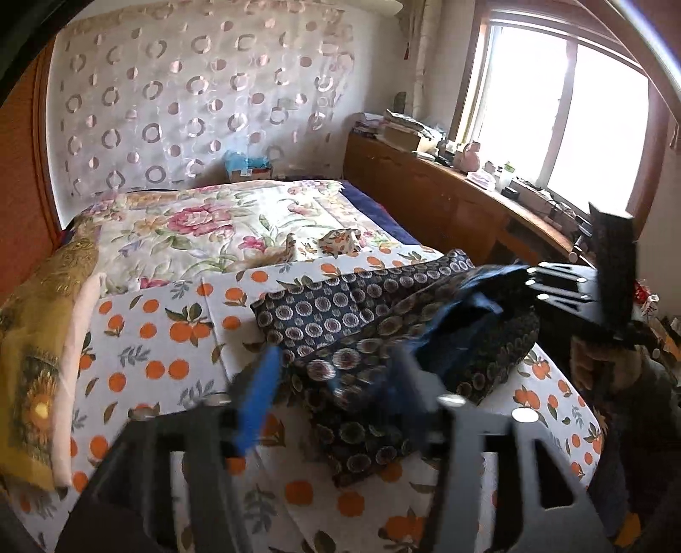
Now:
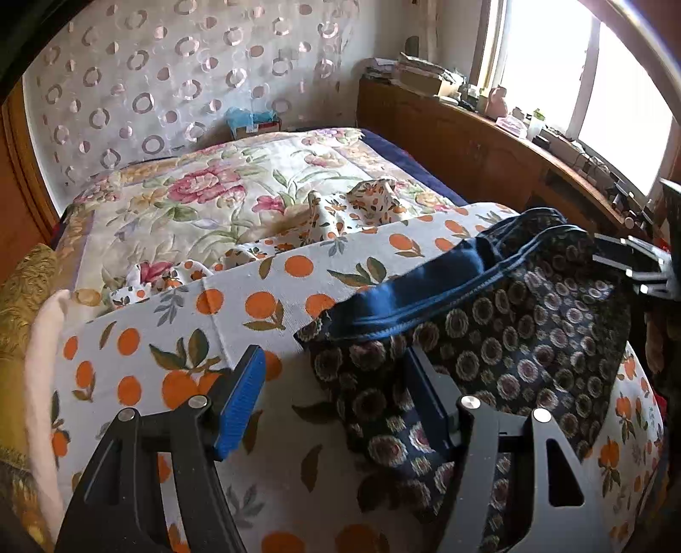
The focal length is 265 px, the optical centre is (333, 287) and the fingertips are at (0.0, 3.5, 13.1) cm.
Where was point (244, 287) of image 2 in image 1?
[225, 284]
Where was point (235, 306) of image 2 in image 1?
[219, 293]
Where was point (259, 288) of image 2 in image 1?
[234, 285]
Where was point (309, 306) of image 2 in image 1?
[261, 297]
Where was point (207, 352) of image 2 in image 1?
[200, 313]
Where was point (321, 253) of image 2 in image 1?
[274, 271]
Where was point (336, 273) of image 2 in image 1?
[281, 282]
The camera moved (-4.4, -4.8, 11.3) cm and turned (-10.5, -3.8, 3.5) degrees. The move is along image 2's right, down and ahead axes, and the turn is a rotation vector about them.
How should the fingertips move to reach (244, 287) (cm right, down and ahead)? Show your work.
Match in image 1: (225, 284)
Lens distortion: small
Corrected for the turn = (225, 284) rotated by (10.5, 3.8, -3.5) degrees = (242, 242)
Disparity in y = 242 - 287 = -45 px
Pixels from centre = 242 - 287 = -45 px
Depth = (focal length * move down - pixels from centre * move ahead) / disparity = (265 * (-4.8) - (-45) * 11.3) / (-45) = (-1272 - (-508.5)) / (-45) = -763.5 / (-45) = 17.0 cm
Right of the camera ~ -5.9 cm
Down from the camera ~ 0.0 cm
From the fingertips = (right, down, depth) - fingertips = (-5.9, 0.0, 17.0) - (0.0, 3.5, 13.1) = (-5.9, -3.5, 3.9) cm
Between the fingers? no
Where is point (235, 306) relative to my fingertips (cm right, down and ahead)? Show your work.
Match in image 1: (219, 293)
Lens distortion: small
Corrected for the turn = (219, 293) rotated by (10.5, 3.8, -3.5) degrees = (237, 251)
Disparity in y = 251 - 306 = -55 px
Pixels from centre = 251 - 287 = -36 px
Depth = (focal length * move down - pixels from centre * move ahead) / disparity = (265 * (-4.8) - (-36) * 11.3) / (-55) = (-1272 - (-406.8)) / (-55) = -865.2 / (-55) = 15.7 cm
Right of the camera ~ -6.1 cm
Down from the camera ~ 1.2 cm
From the fingertips = (right, down, depth) - fingertips = (-6.1, 1.2, 15.7) - (0.0, 3.5, 13.1) = (-6.1, -2.3, 2.6) cm
Between the fingers? no
